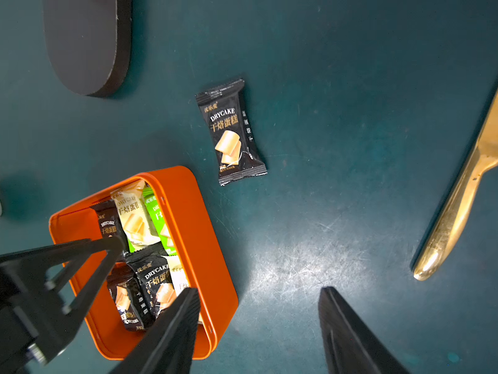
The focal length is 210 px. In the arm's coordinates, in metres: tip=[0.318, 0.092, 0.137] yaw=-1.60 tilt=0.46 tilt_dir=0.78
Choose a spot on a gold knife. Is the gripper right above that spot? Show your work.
Gold knife: pixel (479, 153)
Spot straight below the gripper: (299, 219)
Gap right in the image ≈ 0.129 m
Gap up in the image ≈ 0.064 m
Image right, in the arm's axes = (cos(yaw), sin(yaw)) = (cos(-1.60), sin(-1.60)) = (-0.029, -1.000)
Image up, in the arm's axes = (-sin(yaw), cos(yaw)) = (1.000, -0.029)
Move = gap right * image right + gap up * image up = 0.129 * (-0.029, -1.000) + 0.064 * (1.000, -0.029) = (0.060, -0.131) m
Goal = tip + move = (0.318, 0.092) + (0.060, -0.131) = (0.378, -0.039) m
Distance to move = sqrt(0.060^2 + (-0.131)^2) = 0.144 m
Lined up (within 0.02 m)? 0.144 >= 0.02, so no
